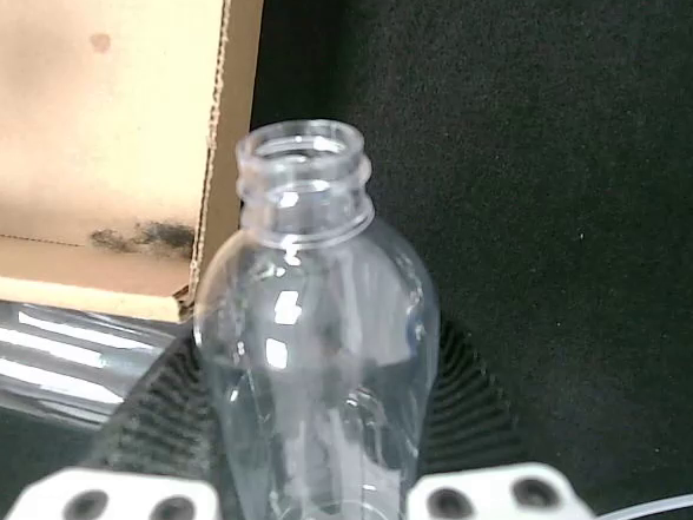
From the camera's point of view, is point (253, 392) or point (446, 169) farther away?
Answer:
Point (446, 169) lies farther out.
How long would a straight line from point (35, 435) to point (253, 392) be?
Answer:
My estimate is 5.2 inches.
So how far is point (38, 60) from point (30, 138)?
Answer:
roughly 1.0 inches
